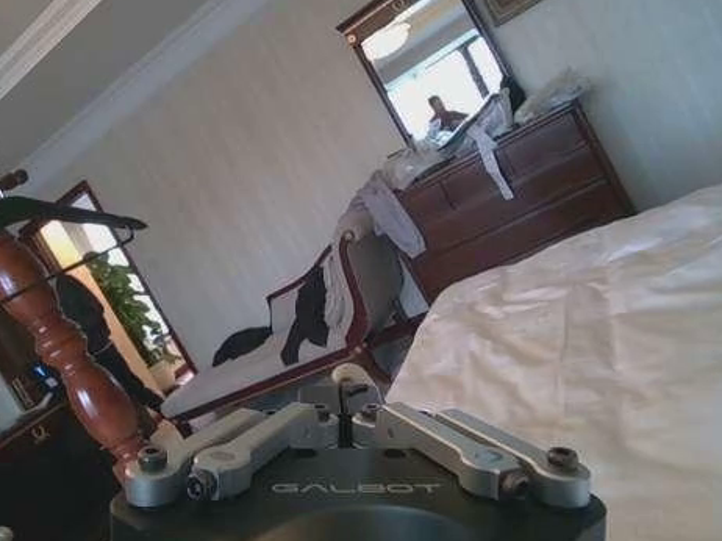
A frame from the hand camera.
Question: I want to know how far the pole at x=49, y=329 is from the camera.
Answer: about 0.92 m

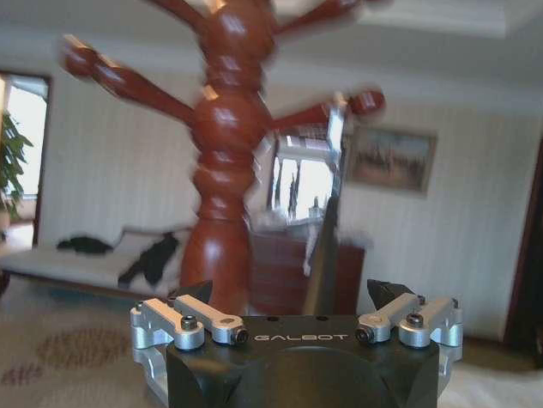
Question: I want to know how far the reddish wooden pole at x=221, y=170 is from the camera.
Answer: about 0.35 m

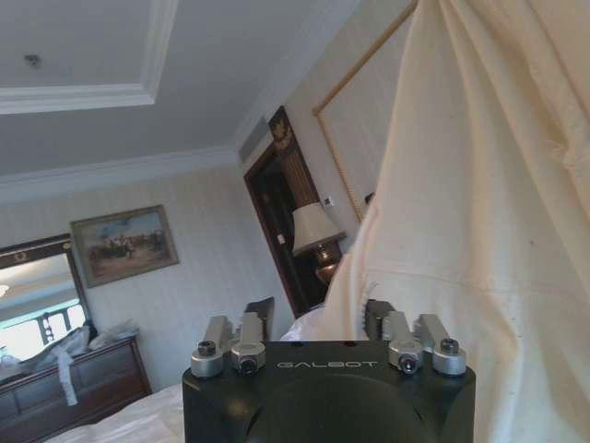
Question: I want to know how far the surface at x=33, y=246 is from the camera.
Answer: about 2.98 m

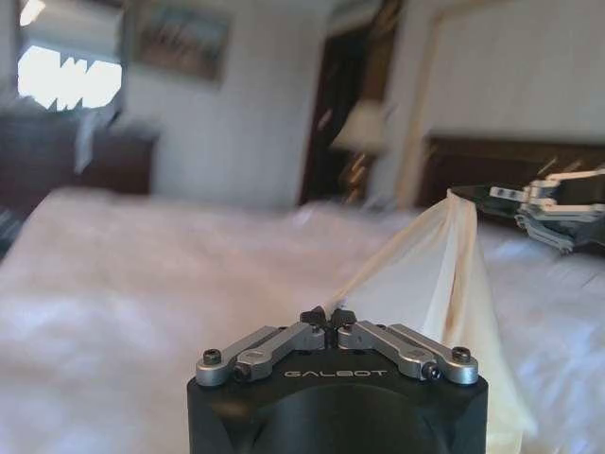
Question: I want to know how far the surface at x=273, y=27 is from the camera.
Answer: about 3.54 m

